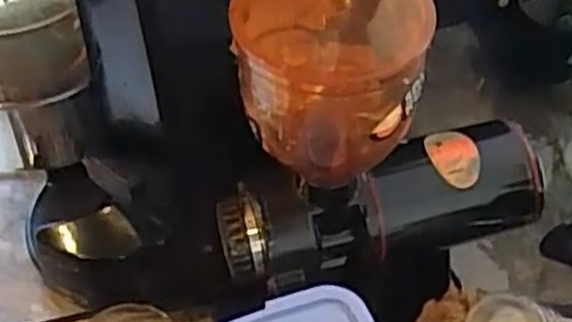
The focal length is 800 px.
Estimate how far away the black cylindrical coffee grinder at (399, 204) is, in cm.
52.9
